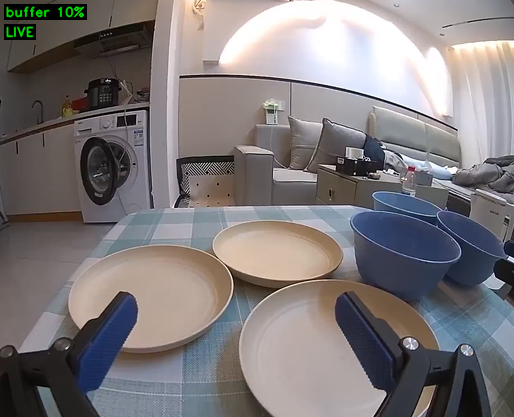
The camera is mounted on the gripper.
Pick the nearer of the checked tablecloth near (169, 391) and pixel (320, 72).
the checked tablecloth near (169, 391)
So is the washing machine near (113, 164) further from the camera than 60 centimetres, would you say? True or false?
true
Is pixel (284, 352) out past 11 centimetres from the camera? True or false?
true
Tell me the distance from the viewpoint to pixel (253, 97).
203 centimetres
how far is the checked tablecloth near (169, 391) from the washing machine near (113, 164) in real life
144 centimetres
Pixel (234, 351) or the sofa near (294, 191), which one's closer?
pixel (234, 351)
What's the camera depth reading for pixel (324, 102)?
215 centimetres
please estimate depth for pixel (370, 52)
207 centimetres
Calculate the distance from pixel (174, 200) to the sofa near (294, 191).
98 centimetres
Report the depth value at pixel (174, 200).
187 centimetres
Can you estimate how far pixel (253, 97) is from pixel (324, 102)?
72 centimetres
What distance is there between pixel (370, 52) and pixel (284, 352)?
304 centimetres
